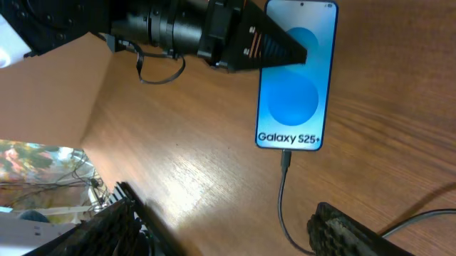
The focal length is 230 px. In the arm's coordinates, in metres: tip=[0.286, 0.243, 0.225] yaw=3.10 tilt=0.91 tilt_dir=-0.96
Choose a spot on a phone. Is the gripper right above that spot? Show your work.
Phone: pixel (293, 84)
Where the gripper would land: (347, 196)
Offset right in the picture ≈ -0.021 m
Offset up in the picture ≈ 0.116 m
Picture right, in the arm's axes = (cos(yaw), sin(yaw)) = (cos(3.10), sin(3.10)) = (-0.999, 0.042)
Picture up, in the arm's axes = (-sin(yaw), cos(yaw)) = (-0.042, -0.999)
Move = offset right · picture right + offset up · picture up = -0.021 · (-0.999, 0.042) + 0.116 · (-0.042, -0.999) = (0.016, -0.117) m
Target = tip + move = (0.286, 0.243) + (0.016, -0.117) = (0.302, 0.126) m
Length of the move = √(0.016² + (-0.117)²) = 0.118 m
Lined up (within 0.02 m)? 0.118 ≥ 0.02, so no
